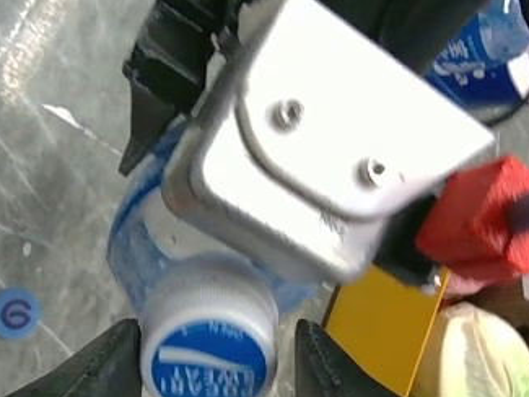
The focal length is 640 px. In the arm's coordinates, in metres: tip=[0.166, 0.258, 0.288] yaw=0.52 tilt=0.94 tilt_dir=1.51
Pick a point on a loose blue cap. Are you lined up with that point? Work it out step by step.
Loose blue cap: pixel (12, 314)
Where the gripper would land, going straight down: (215, 336)
Offset right in the picture ~ 0.036 m, ignoring height (the point only appears left of the landing spot because of the viewpoint)
Offset up in the picture ~ -0.050 m, ignoring height (the point only appears above the landing spot because of the viewpoint)
Picture right, in the arm's axes = (cos(yaw), sin(yaw)) = (cos(0.52), sin(0.52)) = (0.868, 0.497)
Picture up, in the arm's axes = (-sin(yaw), cos(yaw)) = (-0.497, 0.868)
Move = offset right * picture right + offset up * picture up = 0.036 * (0.868, 0.497) + (-0.050) * (-0.497, 0.868) = (0.056, -0.026) m
Goal = tip + move = (0.166, 0.258) + (0.056, -0.026) = (0.222, 0.232) m
Length of the move = sqrt(0.056**2 + (-0.026)**2) = 0.062 m
Lined up (within 0.02 m)? 0.062 >= 0.02, so no
